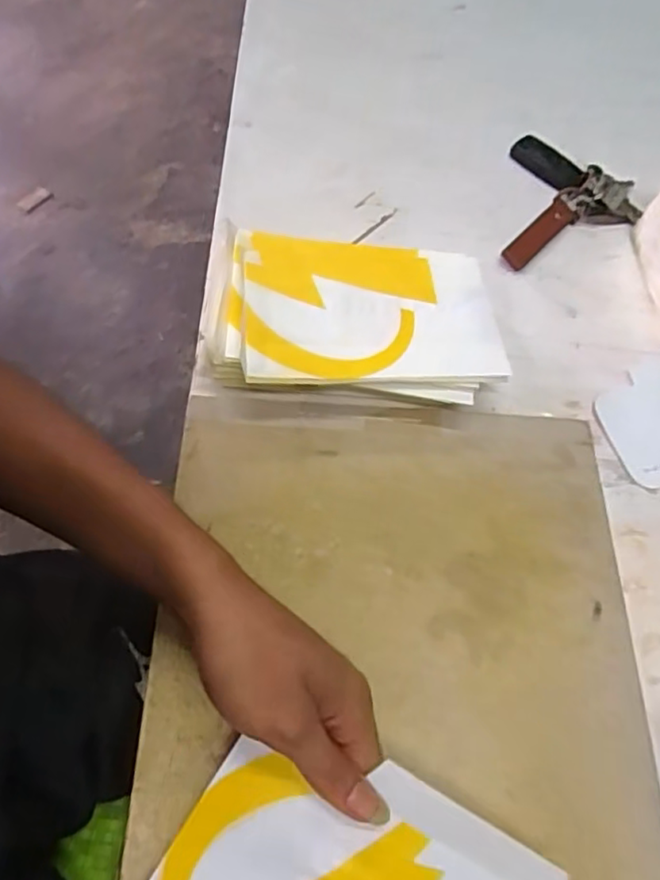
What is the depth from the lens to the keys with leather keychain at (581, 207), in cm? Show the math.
Edges: (503, 260), (633, 182)
Physical size parallel to the image plane ≈ 12.5 cm
Apparent size = √((633 − 503)² + (260 − 182)²) = 152 px
Focal length ≈ 630 px
Distance from the camera = focal length × physical size / apparent size = 630 × 12.5 / 152 = 51.8 cm
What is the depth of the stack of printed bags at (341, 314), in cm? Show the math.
Edges: (208, 304), (503, 343)
Physical size parallel to the image plane ≈ 21.2 cm
Apparent size = √((503 − 208)² + (343 − 304)²) = 298 px
Distance from the camera = focal length × physical size / apparent size = 630 × 21.2 / 298 = 44.8 cm
